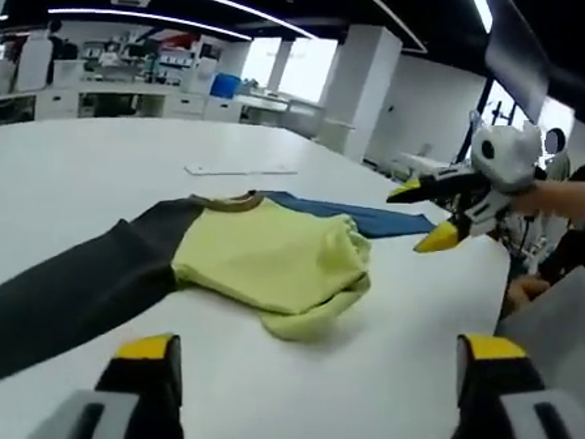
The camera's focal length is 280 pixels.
pixel [353, 110] distance from viewpoint: 438.2 centimetres
measured distance pixel [404, 133] to pixel [486, 260]: 500.5 centimetres
distance camera to pixel [362, 205]: 63.1 centimetres
pixel [395, 413] → pixel [466, 11] length: 418.2 centimetres
nearer the camera, pixel [533, 82] or pixel [466, 11]: pixel [533, 82]
